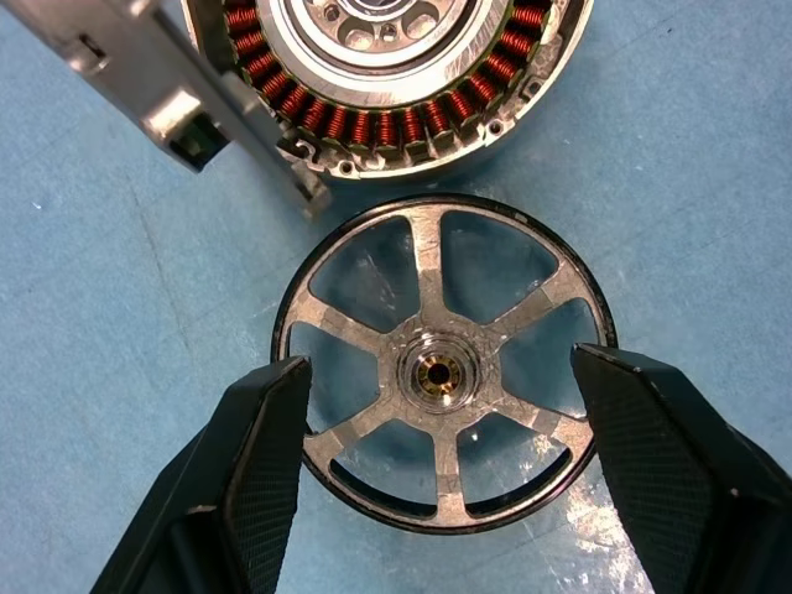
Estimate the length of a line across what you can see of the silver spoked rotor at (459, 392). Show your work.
True size ≈ 8.7 cm
Endpoints: (399, 202), (501, 525)
Size in pixels = sqrt((501 - 399)^2 + (525 - 202)^2) = 339 px
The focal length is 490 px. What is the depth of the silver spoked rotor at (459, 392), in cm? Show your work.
Distance = focal length * true size / size in pixels = 490 * 8.7 / 339 = 12.6 cm
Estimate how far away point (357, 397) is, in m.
0.145
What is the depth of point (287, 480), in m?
0.086
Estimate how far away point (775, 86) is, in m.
0.121
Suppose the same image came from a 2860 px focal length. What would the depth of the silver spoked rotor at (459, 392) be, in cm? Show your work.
Distance = focal length * true size / size in pixels = 2860 * 8.7 / 339 = 73.4 cm
